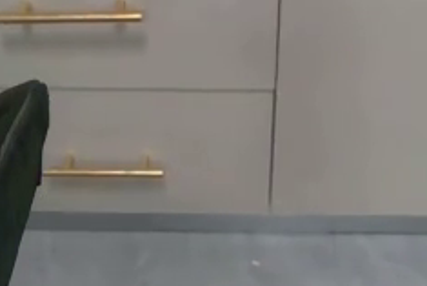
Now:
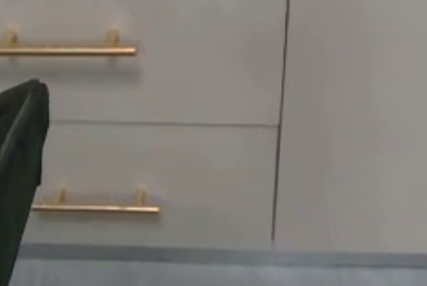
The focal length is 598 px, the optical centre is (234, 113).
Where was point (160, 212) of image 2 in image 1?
[165, 176]
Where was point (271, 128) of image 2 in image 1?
[268, 92]
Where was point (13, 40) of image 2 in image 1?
[28, 9]
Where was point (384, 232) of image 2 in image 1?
[375, 198]
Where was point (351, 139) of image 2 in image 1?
[342, 105]
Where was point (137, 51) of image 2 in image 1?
[143, 18]
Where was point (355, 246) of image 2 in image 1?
[348, 213]
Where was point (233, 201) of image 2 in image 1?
[232, 168]
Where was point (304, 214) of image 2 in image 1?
[299, 180]
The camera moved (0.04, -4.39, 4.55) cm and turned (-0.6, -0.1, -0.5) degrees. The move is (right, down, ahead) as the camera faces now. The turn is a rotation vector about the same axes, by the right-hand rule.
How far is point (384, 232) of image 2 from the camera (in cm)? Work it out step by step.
Same point in image 1: (375, 198)
Lens distortion: small
Corrected for the turn = (375, 198) rotated by (0.6, 0.1, 0.5) degrees = (375, 193)
Parallax in y = 193 - 232 = -39 px
Pixels from centre = 193 - 113 = 80 px
Depth = (focal length * move down - pixels from centre * move ahead) / parallax = (598 * (-4.39) - 80 * 4.55) / (-39) = (-2625.22 - 364) / (-39) = -2989.22 / (-39) = 76.6 cm
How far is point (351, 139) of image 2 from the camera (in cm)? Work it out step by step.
Same point in image 1: (342, 105)
Lens distortion: small
Corrected for the turn = (342, 105) rotated by (0.6, 0.1, 0.5) degrees = (343, 100)
Parallax in y = 100 - 139 = -39 px
Pixels from centre = 100 - 113 = -13 px
Depth = (focal length * move down - pixels from centre * move ahead) / parallax = (598 * (-4.39) - (-13) * 4.55) / (-39) = (-2625.22 - (-59.15)) / (-39) = -2566.07 / (-39) = 65.8 cm
